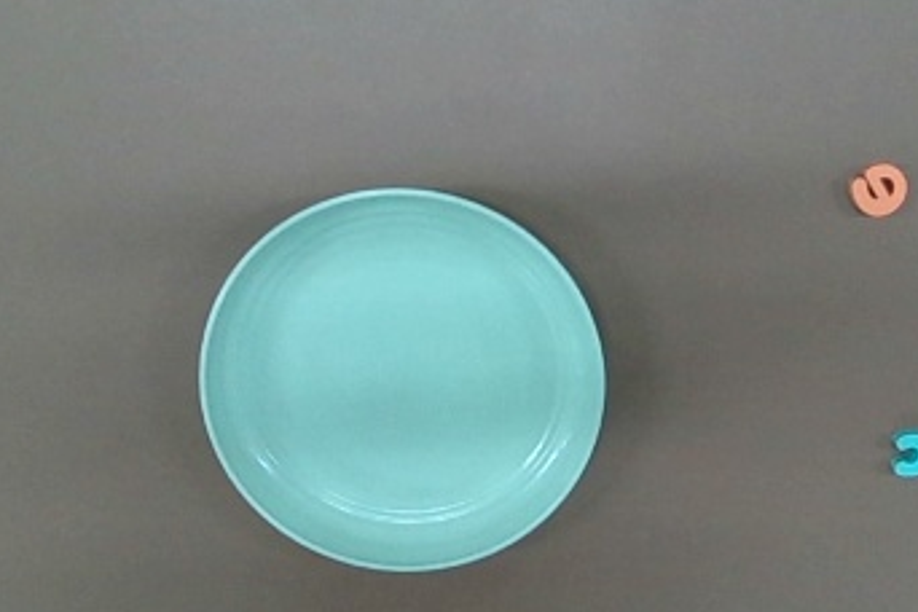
- width (the green plate at 403,379): 19.8 cm
- the green plate at 403,379 depth from viewpoint: 53.0 cm
